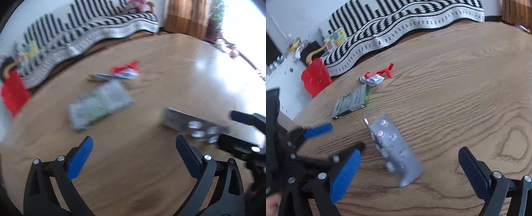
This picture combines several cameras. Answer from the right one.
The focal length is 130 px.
Query: Distance of the table @ 480,104 from the lens (mm)?
Result: approx. 135 mm
Query: How far does the camera sit from the spot at pixel 411,55 (mm)?
Result: approx. 285 mm
Query: Does the spot at pixel 494,153 lie beyond 190 mm of the camera?
Result: no
Query: Is the camera more than 96 mm away from the spot at pixel 464,47?
Result: yes
Query: Which of these is closer to the viewer: the spot at pixel 454,190 or the spot at pixel 478,69?
Result: the spot at pixel 454,190
Query: distance from the spot at pixel 411,55 to the table @ 480,104 (mm)?
Result: approx. 209 mm
